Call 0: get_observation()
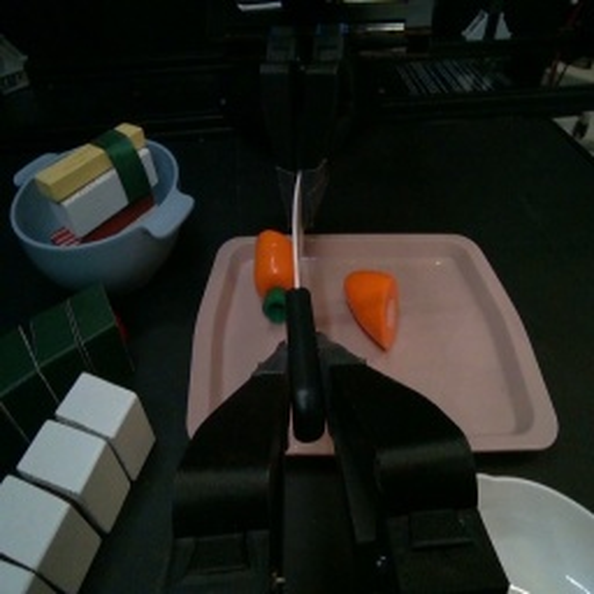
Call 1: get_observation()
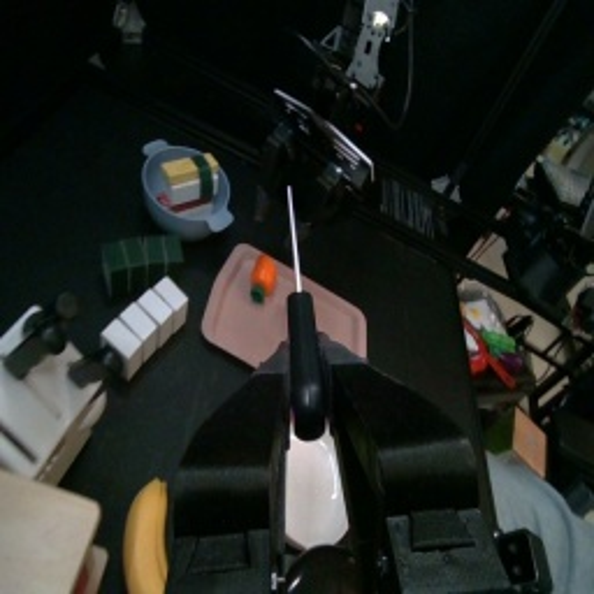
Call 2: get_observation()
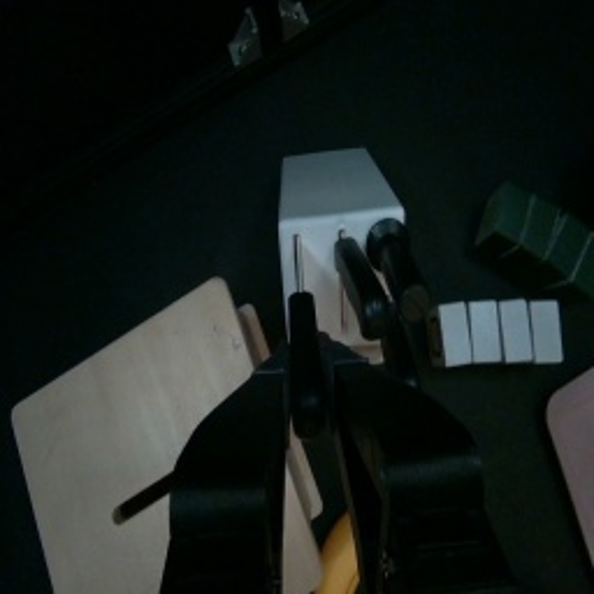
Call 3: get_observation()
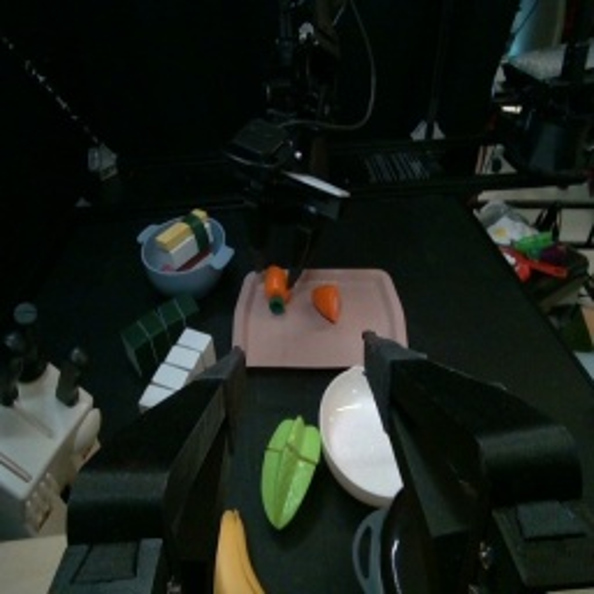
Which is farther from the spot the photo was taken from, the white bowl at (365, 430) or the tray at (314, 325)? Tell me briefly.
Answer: The tray, it's more distant.
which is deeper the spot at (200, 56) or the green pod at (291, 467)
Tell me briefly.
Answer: It's the spot at (200, 56).
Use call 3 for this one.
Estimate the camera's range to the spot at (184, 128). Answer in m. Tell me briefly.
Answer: The camera is 0.786 m from the spot at (184, 128).
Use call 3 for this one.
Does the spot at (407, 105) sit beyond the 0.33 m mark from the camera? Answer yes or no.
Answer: Yes.
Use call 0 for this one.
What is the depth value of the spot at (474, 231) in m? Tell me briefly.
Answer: I'd estimate 0.318 m.
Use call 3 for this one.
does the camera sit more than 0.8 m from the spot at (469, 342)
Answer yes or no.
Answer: No.
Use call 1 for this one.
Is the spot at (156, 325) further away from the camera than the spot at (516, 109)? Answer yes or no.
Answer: No.
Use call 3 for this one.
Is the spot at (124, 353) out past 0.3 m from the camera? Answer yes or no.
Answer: Yes.
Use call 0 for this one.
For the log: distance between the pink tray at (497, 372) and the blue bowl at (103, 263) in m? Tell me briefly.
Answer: I'd say 0.264 m.
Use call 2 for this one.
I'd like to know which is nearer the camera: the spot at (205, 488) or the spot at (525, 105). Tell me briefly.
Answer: The spot at (205, 488) is closer to the camera.
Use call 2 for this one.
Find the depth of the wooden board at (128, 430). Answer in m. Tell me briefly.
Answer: Approximately 0.214 m.
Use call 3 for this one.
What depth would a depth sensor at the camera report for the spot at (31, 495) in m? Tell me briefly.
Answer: About 0.243 m.
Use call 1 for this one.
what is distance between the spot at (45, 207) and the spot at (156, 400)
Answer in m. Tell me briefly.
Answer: My estimate is 0.246 m.
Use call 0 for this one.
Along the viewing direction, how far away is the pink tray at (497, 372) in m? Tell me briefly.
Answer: Depth: 0.233 m.
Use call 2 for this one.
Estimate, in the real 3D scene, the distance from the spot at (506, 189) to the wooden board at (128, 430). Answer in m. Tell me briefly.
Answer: roughly 0.306 m
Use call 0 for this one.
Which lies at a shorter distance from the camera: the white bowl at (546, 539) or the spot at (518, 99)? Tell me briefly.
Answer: The white bowl at (546, 539) is closer.
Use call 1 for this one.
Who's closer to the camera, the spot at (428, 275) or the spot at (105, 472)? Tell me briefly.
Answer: Closer: the spot at (105, 472)
